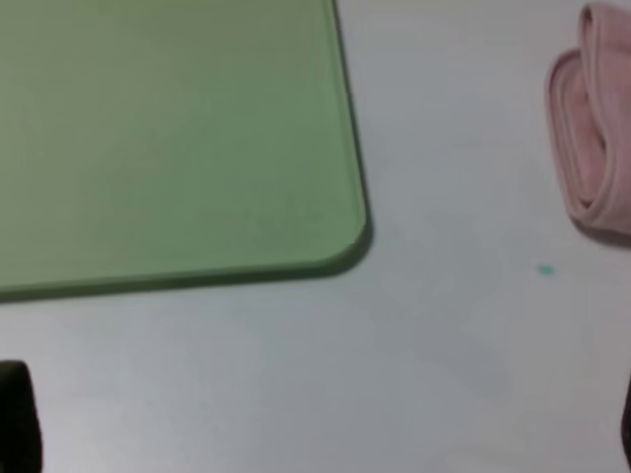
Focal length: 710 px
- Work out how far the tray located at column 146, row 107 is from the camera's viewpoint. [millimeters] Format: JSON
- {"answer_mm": 458}
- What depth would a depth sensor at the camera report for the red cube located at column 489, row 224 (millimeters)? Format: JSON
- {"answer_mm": null}
